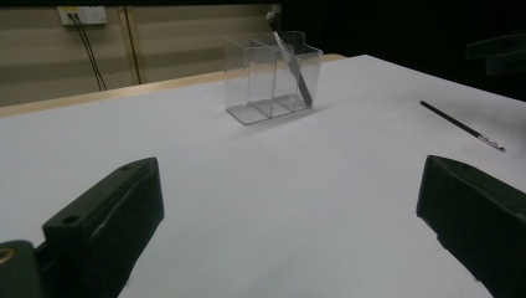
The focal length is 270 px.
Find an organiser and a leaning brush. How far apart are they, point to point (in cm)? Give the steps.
Organiser: at (273, 75), depth ≈ 33.9 cm
Leaning brush: at (292, 62), depth ≈ 34.6 cm
Gap in the image plane ≈ 3.0 cm
Depth gap = 34.6 - 33.9 = 0.7 cm
Distance = √(gap in the image plane² + depth gap²) = √(3.0² + 0.7²) = 3.1 cm
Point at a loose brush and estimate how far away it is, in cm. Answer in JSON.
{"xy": [462, 124], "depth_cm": 39.6}
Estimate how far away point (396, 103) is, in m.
0.453
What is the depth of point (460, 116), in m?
0.427
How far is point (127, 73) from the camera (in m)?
1.379
